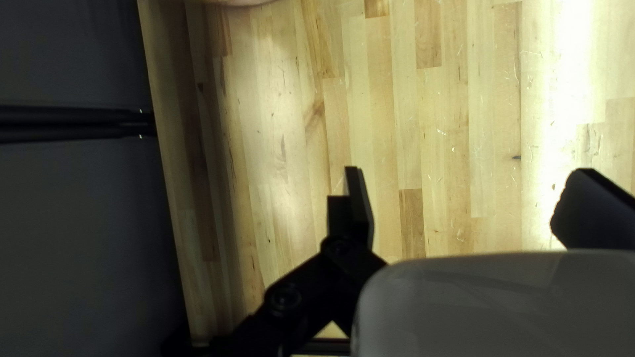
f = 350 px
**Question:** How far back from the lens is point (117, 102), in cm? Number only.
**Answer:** 57.0

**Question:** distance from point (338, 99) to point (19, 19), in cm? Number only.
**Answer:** 41.7

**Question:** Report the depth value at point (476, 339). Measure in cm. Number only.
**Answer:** 6.1

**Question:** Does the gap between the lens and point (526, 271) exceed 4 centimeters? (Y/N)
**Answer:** Y

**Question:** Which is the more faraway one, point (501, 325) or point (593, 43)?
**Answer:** point (593, 43)

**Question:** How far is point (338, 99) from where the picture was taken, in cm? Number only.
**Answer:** 54.3

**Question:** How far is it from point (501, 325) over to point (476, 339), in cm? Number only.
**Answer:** 0.6

